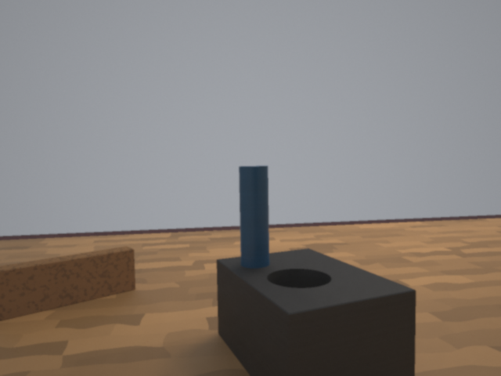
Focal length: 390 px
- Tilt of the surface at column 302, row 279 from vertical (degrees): 0
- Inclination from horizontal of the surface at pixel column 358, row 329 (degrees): 90
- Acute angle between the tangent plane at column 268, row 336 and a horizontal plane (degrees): 90
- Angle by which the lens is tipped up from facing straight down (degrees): 86
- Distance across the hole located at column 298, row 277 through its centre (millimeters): 37
